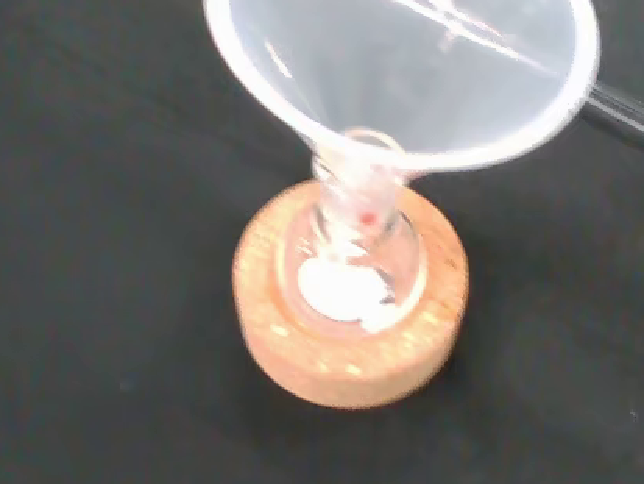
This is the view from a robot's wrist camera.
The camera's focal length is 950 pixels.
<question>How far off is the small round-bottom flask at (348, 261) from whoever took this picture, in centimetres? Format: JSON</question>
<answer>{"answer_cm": 30.0}</answer>
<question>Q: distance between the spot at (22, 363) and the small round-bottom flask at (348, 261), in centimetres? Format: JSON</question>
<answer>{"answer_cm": 12.2}</answer>
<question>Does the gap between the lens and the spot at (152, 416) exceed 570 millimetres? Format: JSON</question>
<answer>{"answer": false}</answer>
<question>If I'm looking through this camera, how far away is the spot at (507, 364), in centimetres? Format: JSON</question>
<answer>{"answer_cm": 33.5}</answer>
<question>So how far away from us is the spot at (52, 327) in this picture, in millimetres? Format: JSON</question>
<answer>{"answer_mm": 341}</answer>
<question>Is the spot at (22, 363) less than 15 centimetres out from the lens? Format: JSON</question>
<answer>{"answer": false}</answer>
